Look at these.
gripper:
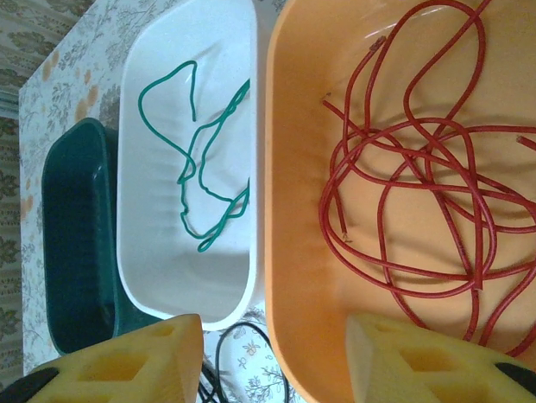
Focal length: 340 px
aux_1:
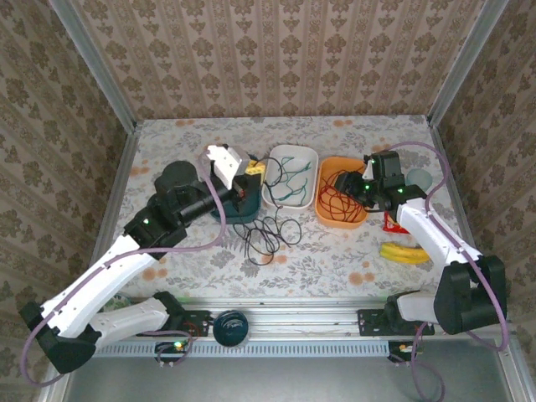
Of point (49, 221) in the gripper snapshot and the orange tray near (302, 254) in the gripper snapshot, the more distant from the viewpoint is point (49, 221) in the gripper snapshot.
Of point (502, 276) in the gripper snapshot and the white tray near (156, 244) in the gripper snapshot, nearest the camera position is point (502, 276) in the gripper snapshot.
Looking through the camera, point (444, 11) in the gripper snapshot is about 198 millimetres away.
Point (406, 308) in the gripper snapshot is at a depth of 207 millimetres.
